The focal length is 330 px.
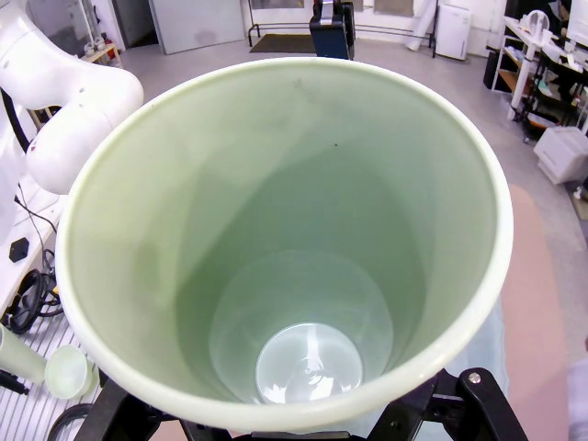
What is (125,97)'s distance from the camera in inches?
18.36

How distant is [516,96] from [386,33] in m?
1.749

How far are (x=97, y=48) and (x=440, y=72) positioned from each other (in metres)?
3.172

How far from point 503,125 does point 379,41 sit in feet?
5.947

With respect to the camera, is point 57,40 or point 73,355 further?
point 57,40

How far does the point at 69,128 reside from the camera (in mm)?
369

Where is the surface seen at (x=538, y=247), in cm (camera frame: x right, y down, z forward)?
(42.0, 3.3, 47.8)

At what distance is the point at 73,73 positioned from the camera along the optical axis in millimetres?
397

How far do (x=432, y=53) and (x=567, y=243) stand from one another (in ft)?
8.159

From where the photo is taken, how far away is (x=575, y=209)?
159.1cm

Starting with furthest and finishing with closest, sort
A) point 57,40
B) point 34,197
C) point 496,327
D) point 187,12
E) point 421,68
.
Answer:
point 187,12, point 421,68, point 57,40, point 34,197, point 496,327

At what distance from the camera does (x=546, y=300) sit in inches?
16.26

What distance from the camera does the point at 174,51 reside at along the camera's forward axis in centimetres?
348.6

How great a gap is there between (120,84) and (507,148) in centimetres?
232.3

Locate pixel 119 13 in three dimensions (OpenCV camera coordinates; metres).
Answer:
(-2.517, -3.029, 3.513)

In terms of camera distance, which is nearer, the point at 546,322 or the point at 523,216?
the point at 546,322

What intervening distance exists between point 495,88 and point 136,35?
4.760m

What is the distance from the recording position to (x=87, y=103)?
0.406m

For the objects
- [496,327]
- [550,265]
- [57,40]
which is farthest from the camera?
[57,40]

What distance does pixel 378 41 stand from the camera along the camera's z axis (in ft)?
10.594

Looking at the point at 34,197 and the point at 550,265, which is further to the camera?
the point at 34,197

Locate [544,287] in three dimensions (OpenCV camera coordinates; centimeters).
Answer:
(39.5, 9.4, 42.9)

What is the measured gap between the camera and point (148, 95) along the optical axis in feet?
9.149
